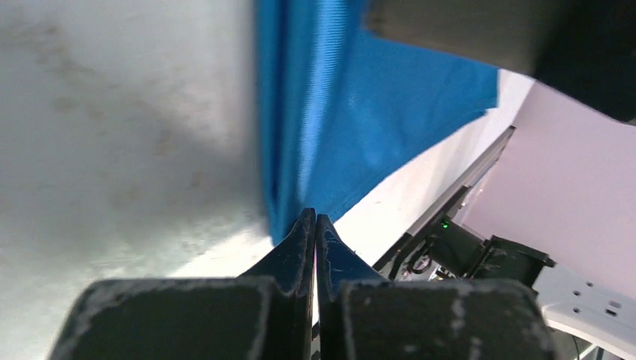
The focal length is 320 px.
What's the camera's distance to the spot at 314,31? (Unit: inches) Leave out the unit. 4.1
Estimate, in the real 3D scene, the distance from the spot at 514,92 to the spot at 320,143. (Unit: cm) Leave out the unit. 41.7
